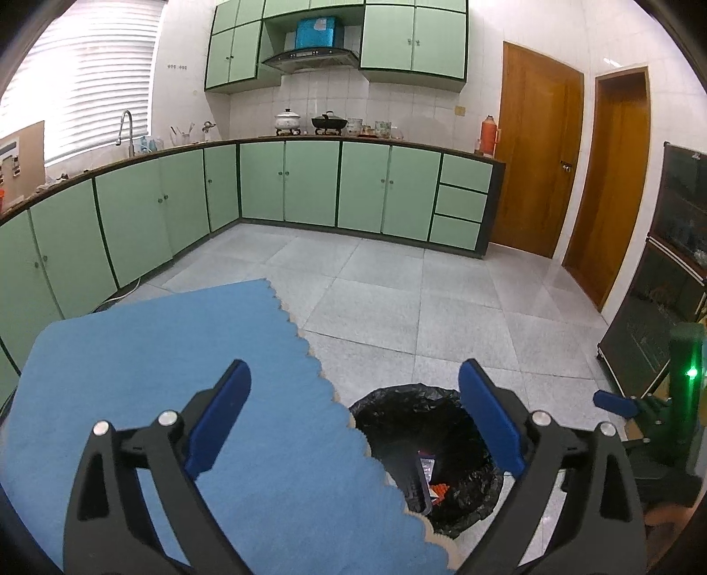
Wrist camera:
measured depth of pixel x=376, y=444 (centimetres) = 56.7
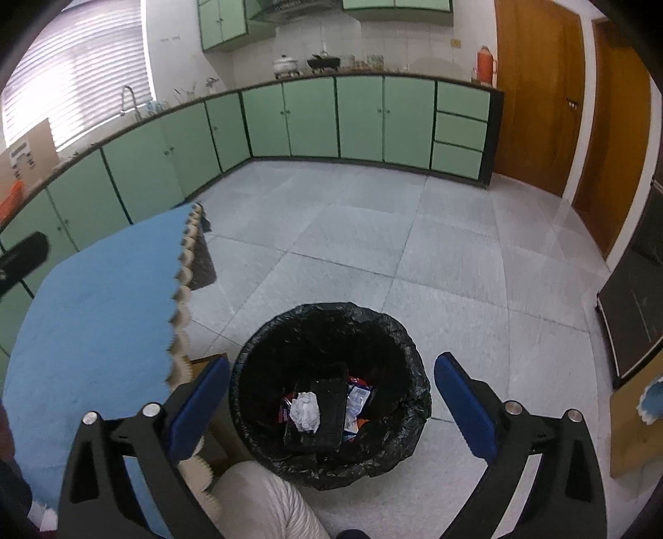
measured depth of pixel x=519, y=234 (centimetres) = 118.0
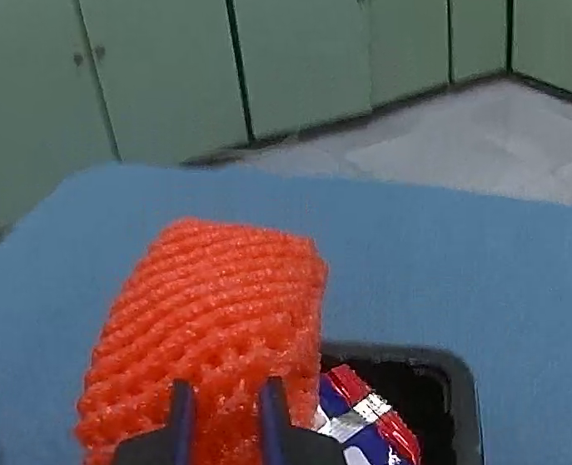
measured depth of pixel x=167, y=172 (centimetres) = 49.8
